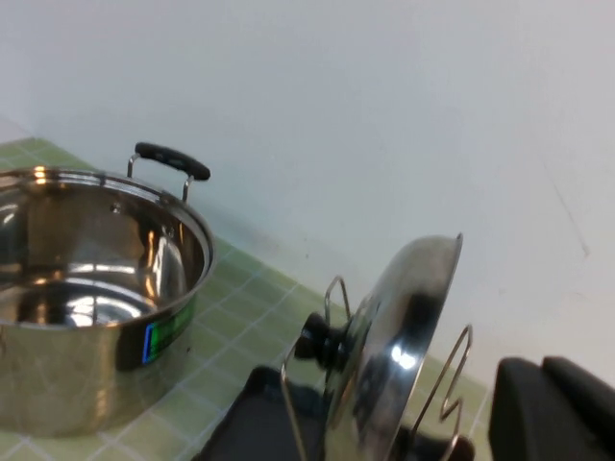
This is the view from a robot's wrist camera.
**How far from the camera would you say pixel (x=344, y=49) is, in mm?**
549 mm.

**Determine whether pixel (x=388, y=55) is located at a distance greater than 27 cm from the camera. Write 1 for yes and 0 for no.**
1

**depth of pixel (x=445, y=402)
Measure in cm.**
56.9 cm.

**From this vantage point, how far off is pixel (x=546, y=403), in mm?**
94 mm.

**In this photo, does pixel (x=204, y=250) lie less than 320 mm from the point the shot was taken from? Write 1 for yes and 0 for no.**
0

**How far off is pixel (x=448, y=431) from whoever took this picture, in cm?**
54.8 cm.

